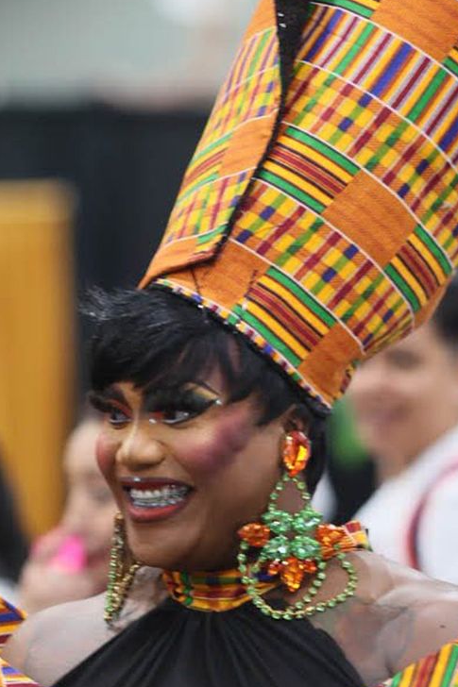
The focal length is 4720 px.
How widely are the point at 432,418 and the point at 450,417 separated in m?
0.03

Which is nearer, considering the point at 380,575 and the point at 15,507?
the point at 380,575

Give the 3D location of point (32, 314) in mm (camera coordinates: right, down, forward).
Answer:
(-895, -131, 21493)

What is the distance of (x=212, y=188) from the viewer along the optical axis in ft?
13.9

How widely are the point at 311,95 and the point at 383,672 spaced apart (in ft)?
1.69

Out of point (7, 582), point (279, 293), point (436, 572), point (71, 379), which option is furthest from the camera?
point (71, 379)

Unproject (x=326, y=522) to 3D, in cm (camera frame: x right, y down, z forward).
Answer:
(9, 17, 442)

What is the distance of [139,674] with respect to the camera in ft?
14.1

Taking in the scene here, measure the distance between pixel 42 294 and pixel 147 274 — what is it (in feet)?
56.3

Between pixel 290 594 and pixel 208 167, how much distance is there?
15.7 inches

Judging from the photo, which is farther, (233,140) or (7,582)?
(7,582)

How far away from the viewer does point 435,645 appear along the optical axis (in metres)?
4.16

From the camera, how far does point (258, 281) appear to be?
413 cm

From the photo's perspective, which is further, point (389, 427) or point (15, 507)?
point (15, 507)

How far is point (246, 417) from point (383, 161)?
0.25 m

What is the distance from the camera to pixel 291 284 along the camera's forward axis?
4123 mm

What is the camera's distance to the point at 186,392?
411cm

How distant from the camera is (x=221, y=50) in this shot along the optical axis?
21.7 m

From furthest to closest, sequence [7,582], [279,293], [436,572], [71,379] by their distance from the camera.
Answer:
1. [71,379]
2. [7,582]
3. [436,572]
4. [279,293]

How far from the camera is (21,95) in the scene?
24.8 meters

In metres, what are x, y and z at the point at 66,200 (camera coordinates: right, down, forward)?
(-0.73, -0.65, 21.33)

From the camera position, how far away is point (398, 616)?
4.21 metres

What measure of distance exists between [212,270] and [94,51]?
27.4 metres
